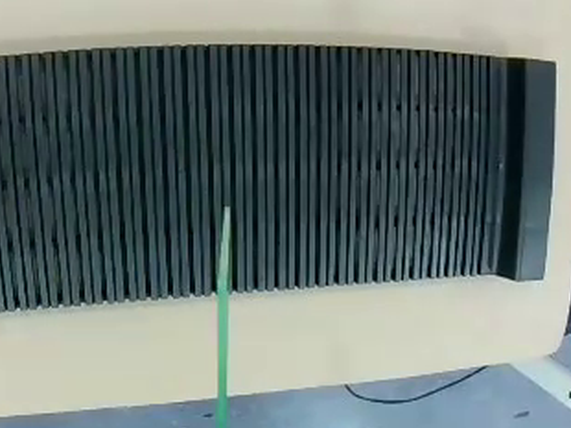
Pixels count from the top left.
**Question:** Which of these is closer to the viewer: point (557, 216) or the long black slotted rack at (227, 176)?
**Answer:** Pretty sure it's the long black slotted rack at (227, 176).

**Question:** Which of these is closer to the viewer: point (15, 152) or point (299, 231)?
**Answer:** Pretty sure it's point (15, 152).

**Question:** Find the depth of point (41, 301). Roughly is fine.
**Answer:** Close to 44 centimeters.

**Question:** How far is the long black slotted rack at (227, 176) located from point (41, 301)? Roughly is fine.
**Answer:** roughly 16 centimeters

